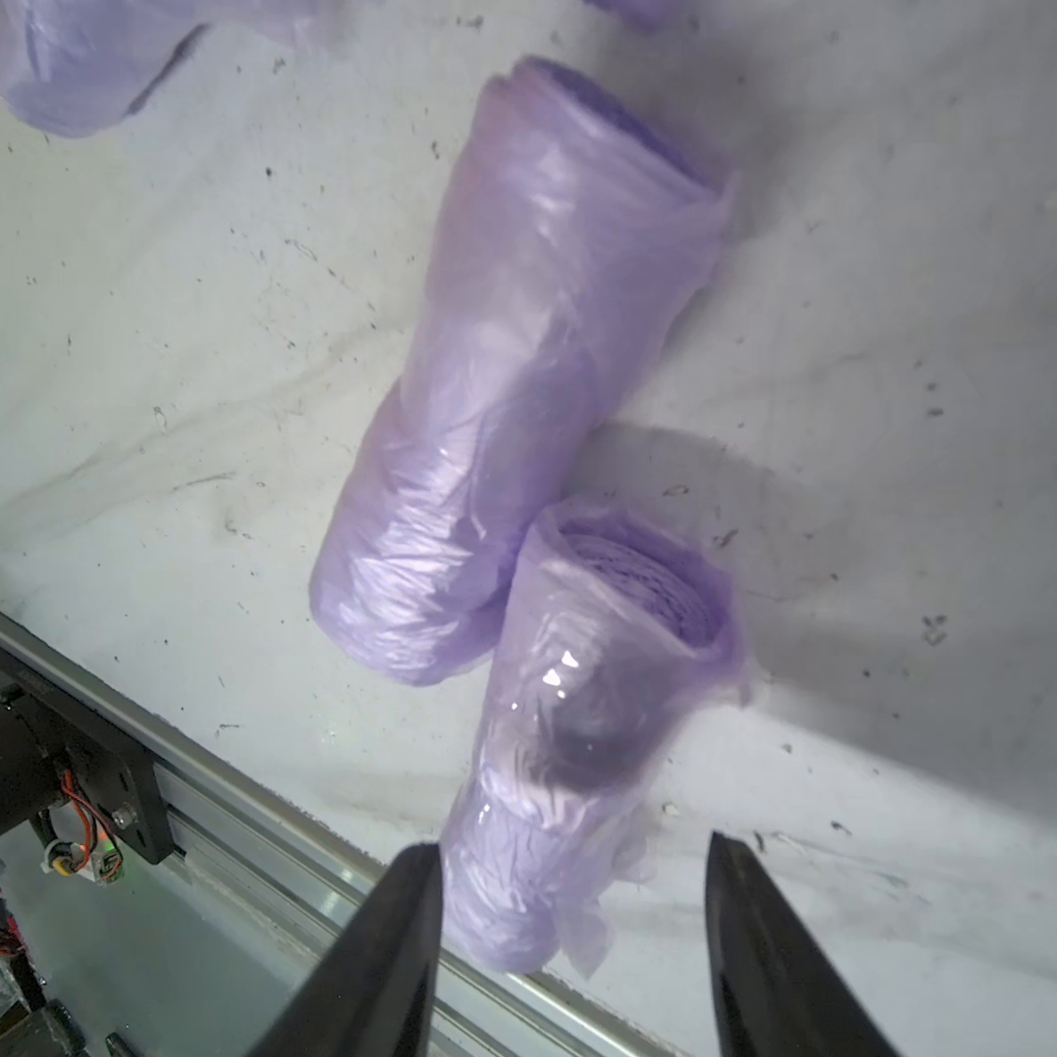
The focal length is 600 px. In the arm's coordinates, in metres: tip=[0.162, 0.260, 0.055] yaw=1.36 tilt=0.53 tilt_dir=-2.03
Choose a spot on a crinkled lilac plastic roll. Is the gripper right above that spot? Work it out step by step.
Crinkled lilac plastic roll: pixel (619, 648)
Going straight down, the gripper lands at: (612, 824)
Error right in the picture ≈ 0.002 m
Error up in the picture ≈ 0.034 m
Picture right, in the arm's axes = (cos(yaw), sin(yaw)) = (cos(1.36), sin(1.36)) = (0.209, 0.978)
Picture up, in the arm's axes = (-sin(yaw), cos(yaw)) = (-0.978, 0.209)
Move = error right * picture right + error up * picture up = 0.002 * (0.209, 0.978) + 0.034 * (-0.978, 0.209) = (-0.033, 0.009) m
Goal = tip + move = (0.162, 0.260) + (-0.033, 0.009) = (0.129, 0.269) m
Length of the move = sqrt((-0.033)^2 + 0.009^2) = 0.034 m
Lined up (within 0.02 m)? 0.034 >= 0.02, so no
